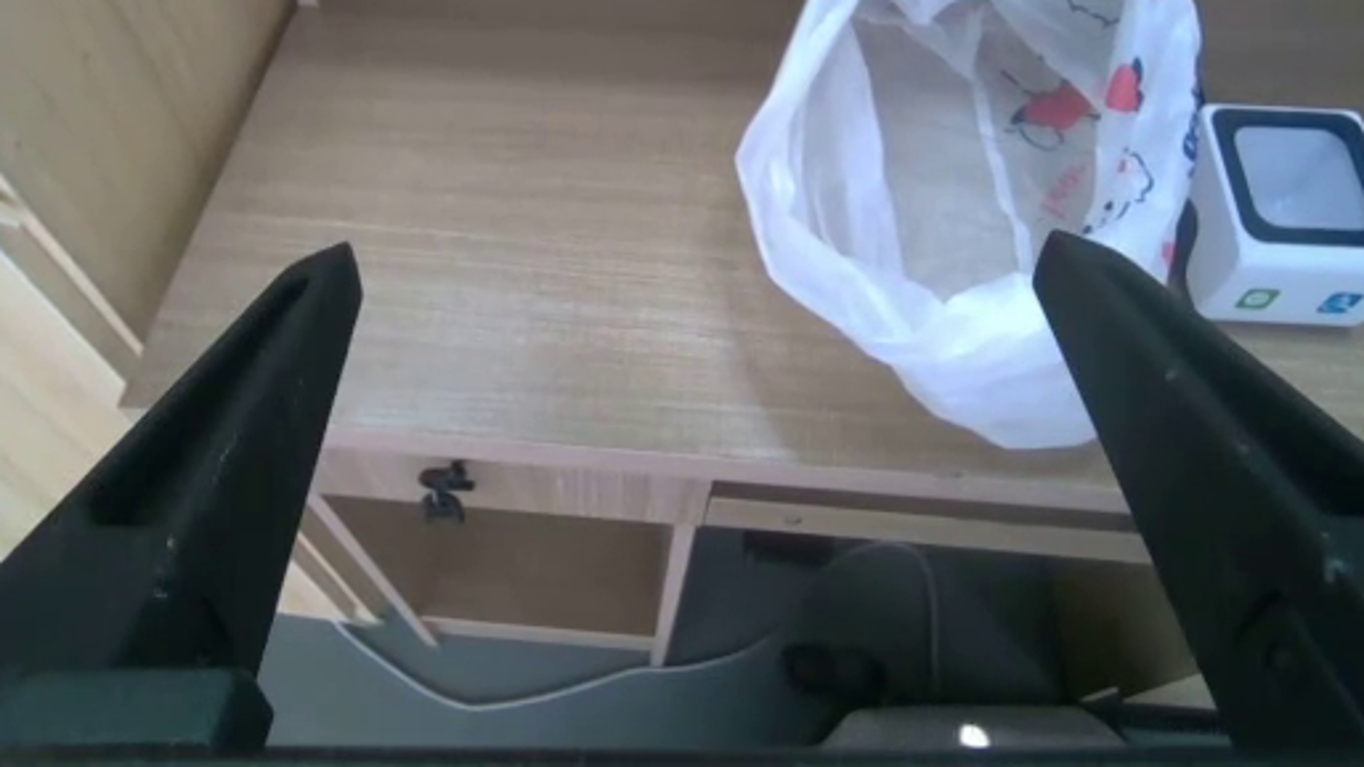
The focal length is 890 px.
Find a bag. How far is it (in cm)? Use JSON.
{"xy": [975, 115], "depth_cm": 57.6}
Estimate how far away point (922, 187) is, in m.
0.543
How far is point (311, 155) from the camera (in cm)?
55.7
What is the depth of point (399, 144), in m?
0.563
